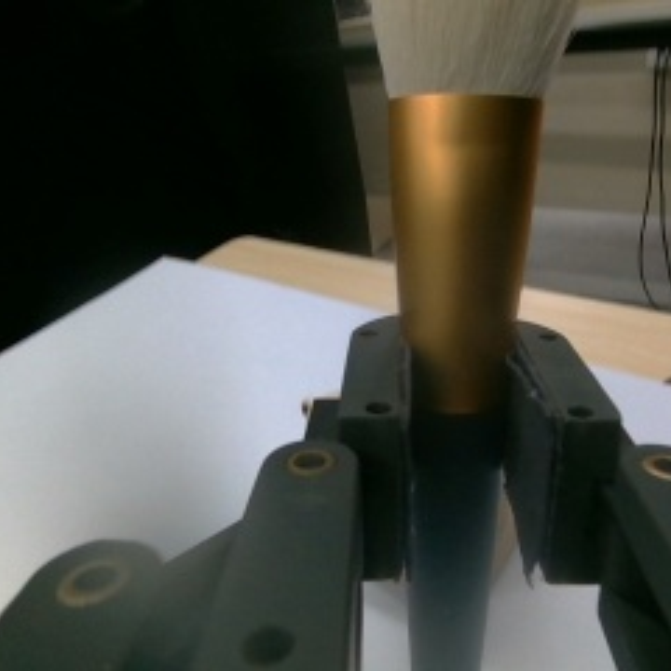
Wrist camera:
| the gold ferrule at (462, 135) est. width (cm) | 1.6 |
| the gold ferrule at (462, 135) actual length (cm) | 4.1 |
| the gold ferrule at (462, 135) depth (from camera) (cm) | 7.1 |
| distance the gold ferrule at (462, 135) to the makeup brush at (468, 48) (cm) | 1.0 |
